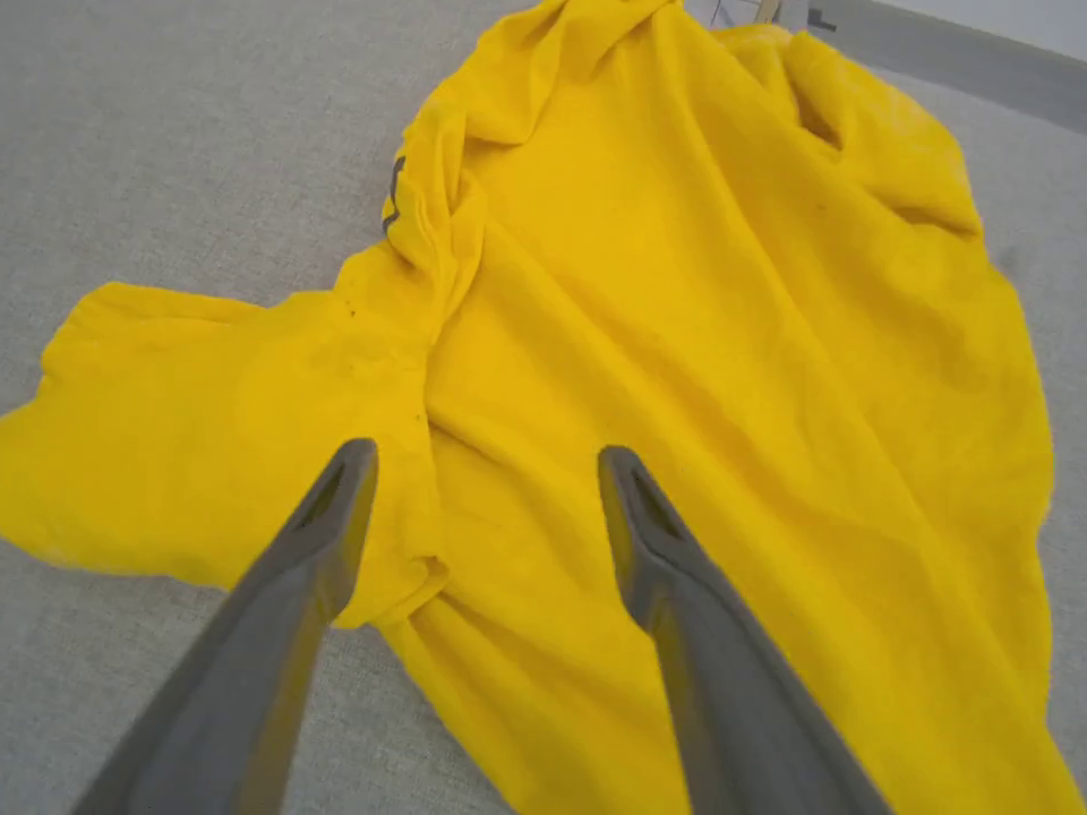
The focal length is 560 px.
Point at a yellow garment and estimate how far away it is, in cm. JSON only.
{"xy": [677, 275], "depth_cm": 20.9}
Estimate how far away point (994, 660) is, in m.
0.159
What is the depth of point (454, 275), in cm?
19.6
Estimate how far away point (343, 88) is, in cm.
25.6
